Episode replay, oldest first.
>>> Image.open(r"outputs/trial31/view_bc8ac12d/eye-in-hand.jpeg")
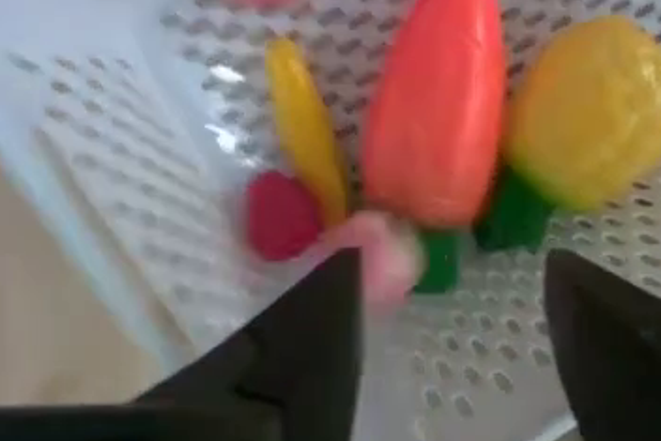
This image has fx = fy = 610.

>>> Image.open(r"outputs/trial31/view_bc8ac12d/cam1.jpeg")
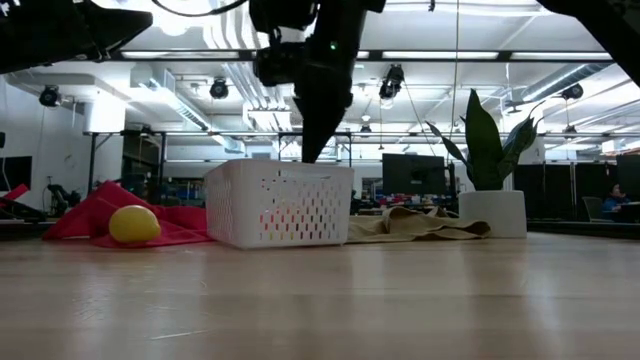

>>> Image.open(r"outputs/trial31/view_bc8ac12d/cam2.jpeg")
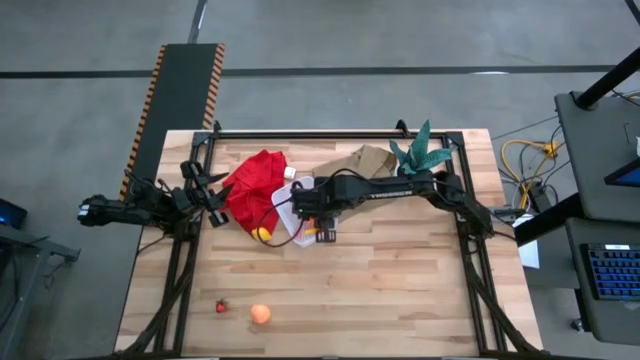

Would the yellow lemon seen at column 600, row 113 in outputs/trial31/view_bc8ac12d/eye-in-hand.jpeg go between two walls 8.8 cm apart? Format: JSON {"estimate": true}
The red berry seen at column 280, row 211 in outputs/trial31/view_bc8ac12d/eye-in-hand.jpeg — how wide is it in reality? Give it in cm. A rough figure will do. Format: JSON {"estimate_cm": 2}
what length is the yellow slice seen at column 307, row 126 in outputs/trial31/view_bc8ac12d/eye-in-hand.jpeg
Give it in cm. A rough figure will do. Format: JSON {"estimate_cm": 6}
